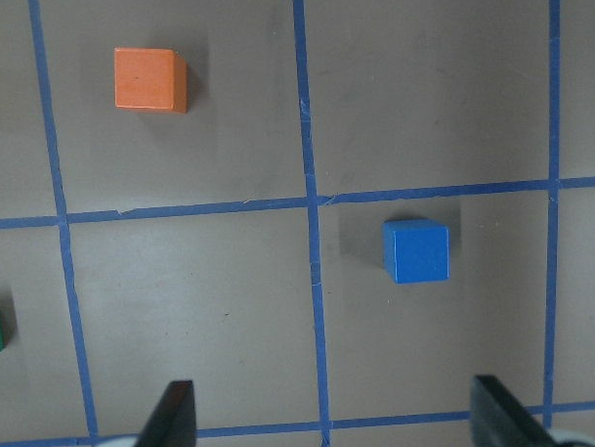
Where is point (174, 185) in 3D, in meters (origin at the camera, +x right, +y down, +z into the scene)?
(-0.120, -0.037, 0.440)

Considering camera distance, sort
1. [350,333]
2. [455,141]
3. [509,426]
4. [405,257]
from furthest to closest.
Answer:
1. [350,333]
2. [455,141]
3. [405,257]
4. [509,426]

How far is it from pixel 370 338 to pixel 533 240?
0.19m

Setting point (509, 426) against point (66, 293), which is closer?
point (509, 426)

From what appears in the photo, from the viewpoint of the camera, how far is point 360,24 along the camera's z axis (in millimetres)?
417

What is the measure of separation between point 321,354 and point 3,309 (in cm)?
32.8

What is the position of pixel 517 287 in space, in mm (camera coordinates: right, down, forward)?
(224, 65, 458)

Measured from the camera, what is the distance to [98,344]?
0.47m

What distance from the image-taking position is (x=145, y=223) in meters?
0.45

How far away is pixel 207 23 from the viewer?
0.42 m

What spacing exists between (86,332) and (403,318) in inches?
12.81

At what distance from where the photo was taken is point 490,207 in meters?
0.45

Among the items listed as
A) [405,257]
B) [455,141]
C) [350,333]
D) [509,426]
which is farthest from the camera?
[350,333]

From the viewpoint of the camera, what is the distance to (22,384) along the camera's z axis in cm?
47.2

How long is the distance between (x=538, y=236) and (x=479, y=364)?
14.5 cm

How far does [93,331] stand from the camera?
46.3 centimetres

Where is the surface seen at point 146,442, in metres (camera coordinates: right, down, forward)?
(-0.037, 0.054, 0.111)

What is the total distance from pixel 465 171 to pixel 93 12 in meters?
0.38

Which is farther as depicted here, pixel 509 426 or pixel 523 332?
pixel 523 332

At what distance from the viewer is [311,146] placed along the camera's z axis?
43.5 cm

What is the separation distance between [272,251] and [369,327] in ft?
0.42

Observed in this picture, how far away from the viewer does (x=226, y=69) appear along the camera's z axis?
1.388 ft

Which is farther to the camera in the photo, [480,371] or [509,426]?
[480,371]
